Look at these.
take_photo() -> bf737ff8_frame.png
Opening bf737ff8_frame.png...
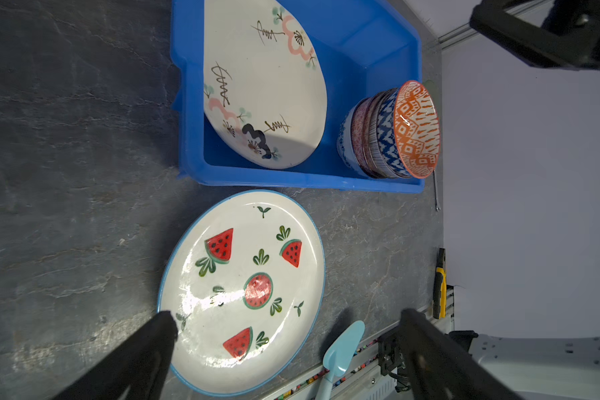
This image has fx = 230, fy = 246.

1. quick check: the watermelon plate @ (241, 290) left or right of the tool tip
left
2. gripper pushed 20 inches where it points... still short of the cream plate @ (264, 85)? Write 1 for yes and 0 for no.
0
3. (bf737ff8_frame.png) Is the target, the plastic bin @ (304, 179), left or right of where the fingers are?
right
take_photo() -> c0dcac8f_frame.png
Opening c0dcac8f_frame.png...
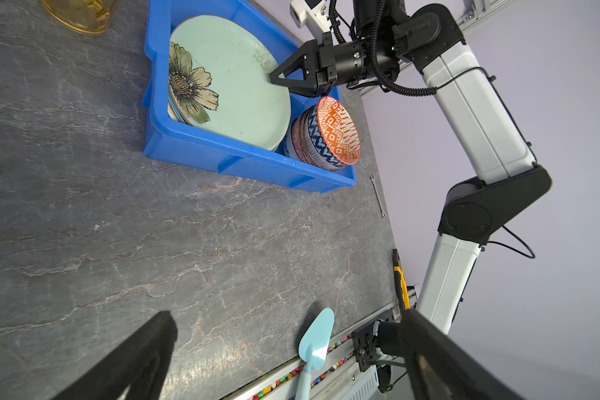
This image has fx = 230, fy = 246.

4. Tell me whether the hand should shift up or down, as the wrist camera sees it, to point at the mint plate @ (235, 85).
up
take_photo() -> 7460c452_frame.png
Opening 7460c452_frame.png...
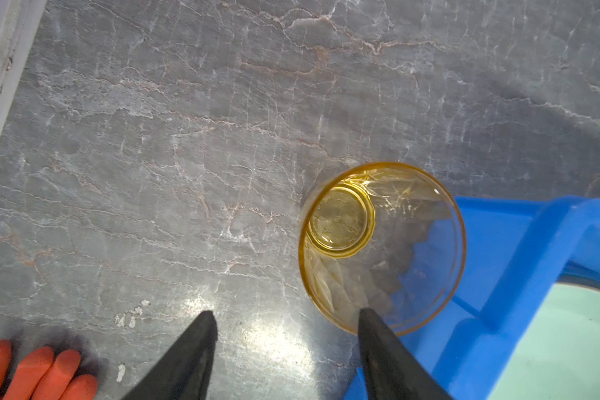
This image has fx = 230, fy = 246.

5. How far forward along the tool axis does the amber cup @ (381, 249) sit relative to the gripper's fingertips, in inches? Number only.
3.8
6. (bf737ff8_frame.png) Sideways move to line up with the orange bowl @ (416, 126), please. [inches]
right by 8.0
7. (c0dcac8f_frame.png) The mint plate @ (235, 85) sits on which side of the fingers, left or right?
left
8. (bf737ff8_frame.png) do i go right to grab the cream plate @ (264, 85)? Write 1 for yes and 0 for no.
0
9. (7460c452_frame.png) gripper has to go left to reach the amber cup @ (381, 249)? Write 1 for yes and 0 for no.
0
